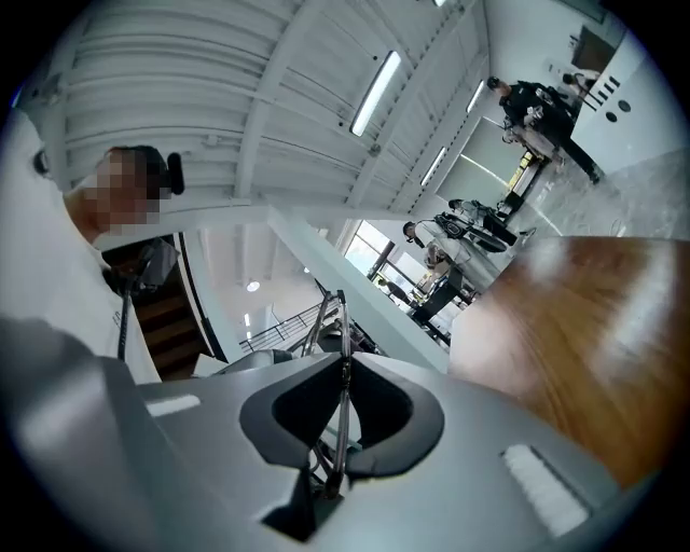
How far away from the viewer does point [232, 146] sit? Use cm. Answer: 110.3 centimeters, roughly.
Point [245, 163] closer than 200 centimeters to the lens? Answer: yes
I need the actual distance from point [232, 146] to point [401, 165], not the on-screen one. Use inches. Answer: approx 130.6 inches
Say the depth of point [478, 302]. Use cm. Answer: Roughly 66.3 centimeters from the viewpoint.
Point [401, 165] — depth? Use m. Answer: About 3.169 meters.
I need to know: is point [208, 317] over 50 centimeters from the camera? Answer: yes
